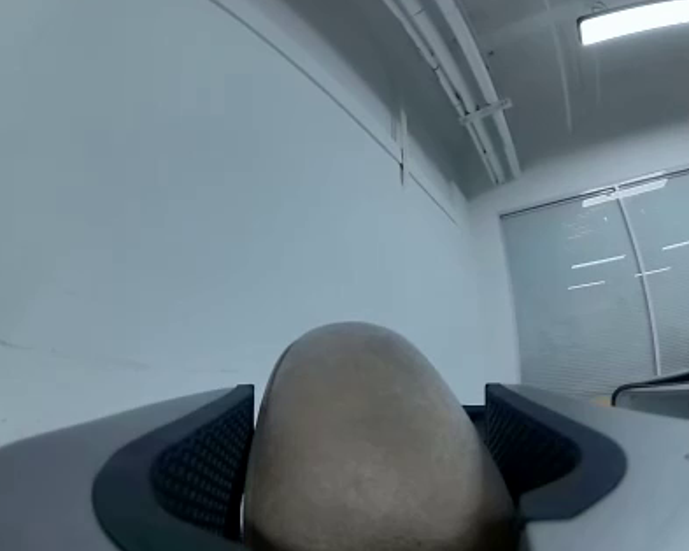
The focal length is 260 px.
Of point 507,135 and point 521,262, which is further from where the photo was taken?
point 521,262

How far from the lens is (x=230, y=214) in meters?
0.611

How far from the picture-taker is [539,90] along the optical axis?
5.924ft

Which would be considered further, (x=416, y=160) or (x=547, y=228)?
(x=547, y=228)

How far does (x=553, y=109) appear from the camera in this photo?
5.938 ft

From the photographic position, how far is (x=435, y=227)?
5.116 feet

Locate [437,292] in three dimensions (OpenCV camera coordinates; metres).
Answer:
(0.512, 0.094, 1.404)

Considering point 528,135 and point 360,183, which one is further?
point 528,135

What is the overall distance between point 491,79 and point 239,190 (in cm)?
166.5

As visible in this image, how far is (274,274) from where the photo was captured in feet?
2.239

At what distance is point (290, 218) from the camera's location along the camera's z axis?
29.38 inches

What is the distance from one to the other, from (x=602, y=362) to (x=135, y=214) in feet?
8.198

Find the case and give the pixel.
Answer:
(369,506)

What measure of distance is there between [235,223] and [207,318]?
0.234m

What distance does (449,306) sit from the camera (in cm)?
150.6

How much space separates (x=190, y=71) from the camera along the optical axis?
54.2 centimetres

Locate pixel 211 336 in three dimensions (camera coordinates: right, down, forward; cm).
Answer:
(-28.6, 13.0, 53.6)

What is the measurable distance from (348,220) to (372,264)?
195 mm
